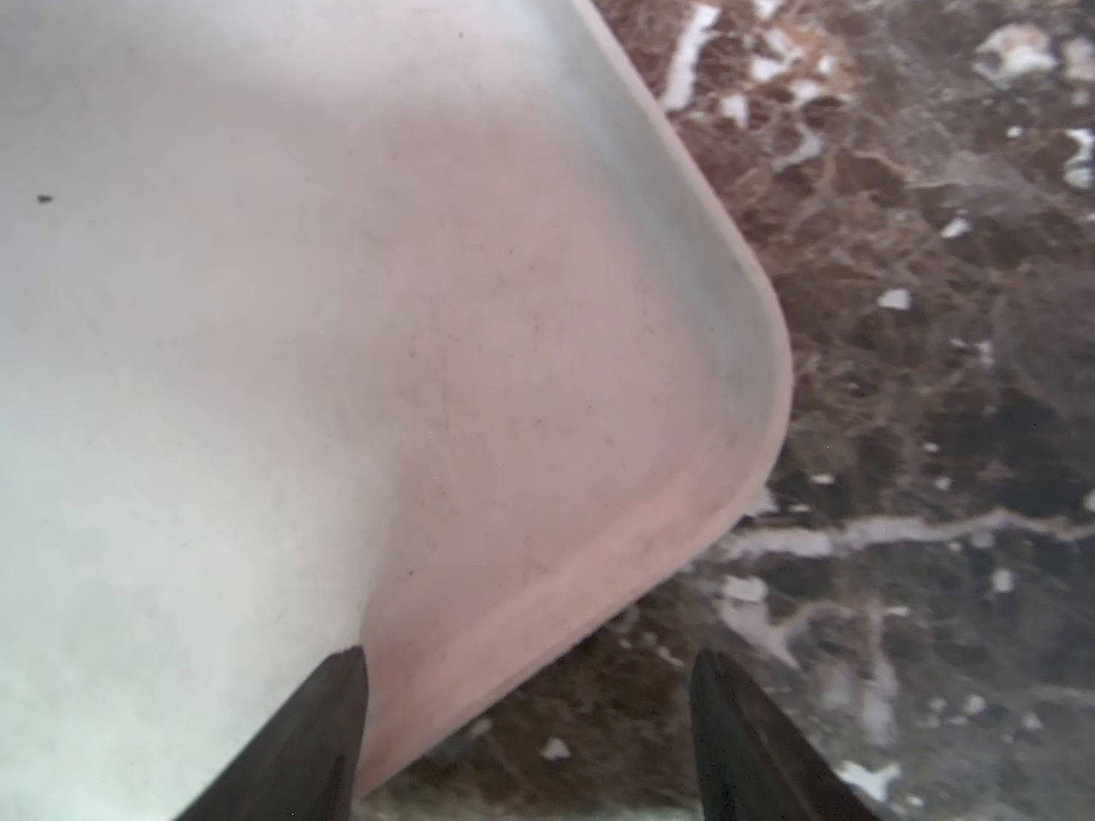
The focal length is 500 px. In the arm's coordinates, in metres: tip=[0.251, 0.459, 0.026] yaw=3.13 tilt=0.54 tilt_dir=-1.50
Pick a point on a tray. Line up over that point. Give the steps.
Tray: at (304, 324)
Spot straight below the gripper: (521, 661)
Error right in the picture ≈ -0.046 m
Error up in the picture ≈ 0.064 m
Picture right, in the arm's axes = (cos(yaw), sin(yaw)) = (cos(3.13), sin(3.13)) = (-1.000, 0.012)
Picture up, in the arm's axes = (-sin(yaw), cos(yaw)) = (-0.012, -1.000)
Move = error right × picture right + error up × picture up = -0.046 × (-1.000, 0.012) + 0.064 × (-0.012, -1.000) = (0.045, -0.065) m
Goal = tip + move = (0.251, 0.459) + (0.045, -0.065) = (0.296, 0.394) m
Distance to move = √(0.045² + (-0.065)²) = 0.079 m
Lined up before the move (within 0.02 m)? 0.079 ≥ 0.02, so no
